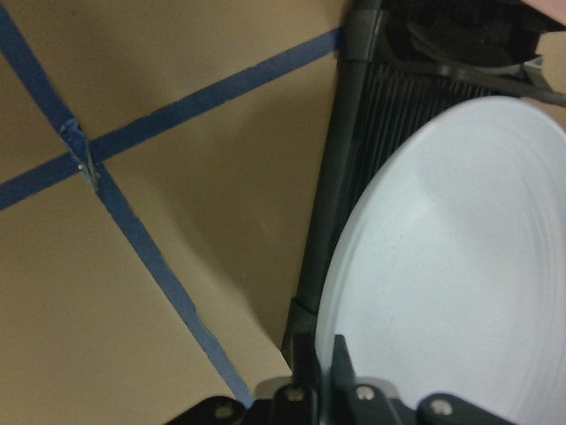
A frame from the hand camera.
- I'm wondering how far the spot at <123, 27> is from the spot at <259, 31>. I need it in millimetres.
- 59 millimetres
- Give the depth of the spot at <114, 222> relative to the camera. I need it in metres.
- 0.193 metres
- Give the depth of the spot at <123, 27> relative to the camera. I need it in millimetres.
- 171 millimetres
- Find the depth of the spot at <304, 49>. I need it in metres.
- 0.200 metres
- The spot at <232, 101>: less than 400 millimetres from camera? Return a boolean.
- true
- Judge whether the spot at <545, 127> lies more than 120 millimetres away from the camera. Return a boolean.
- true
